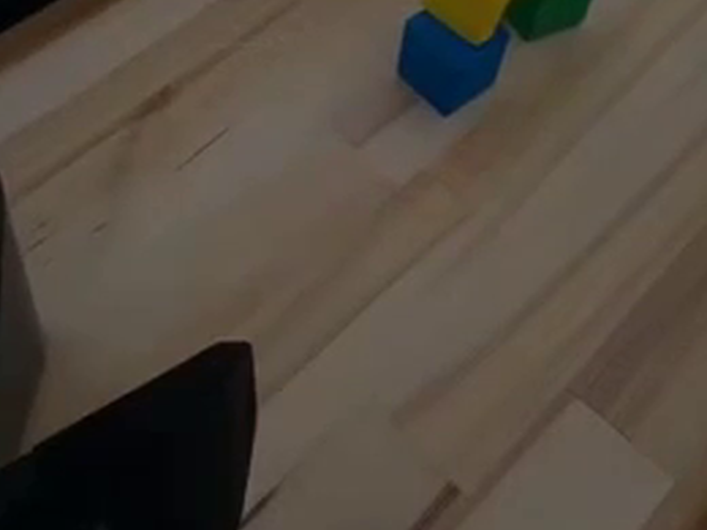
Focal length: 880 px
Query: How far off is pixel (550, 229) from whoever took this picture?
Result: Pixel (550, 229) sits about 32.3 cm away.
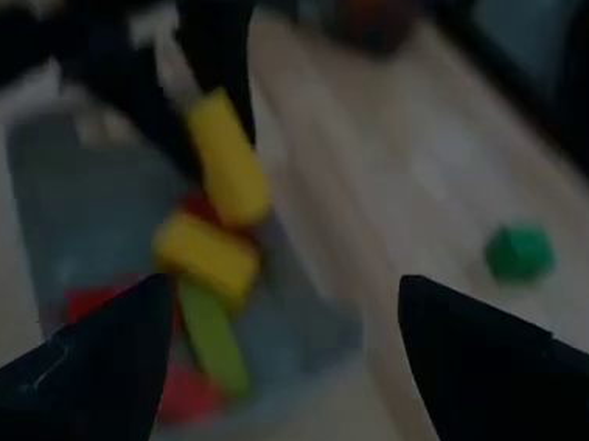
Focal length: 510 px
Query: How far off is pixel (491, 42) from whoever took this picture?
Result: Pixel (491, 42) sits about 54.4 cm away.
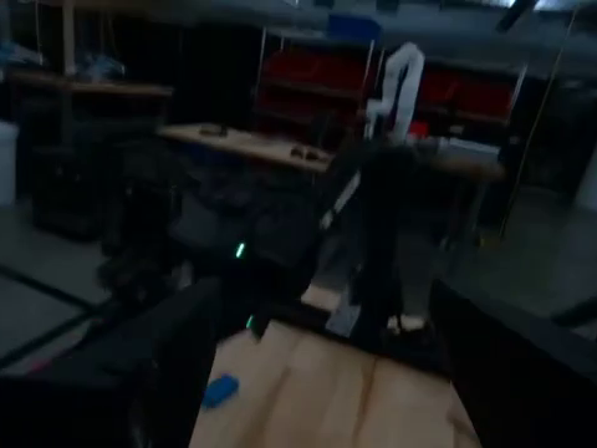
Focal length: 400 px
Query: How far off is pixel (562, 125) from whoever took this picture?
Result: Pixel (562, 125) sits about 455.7 cm away.
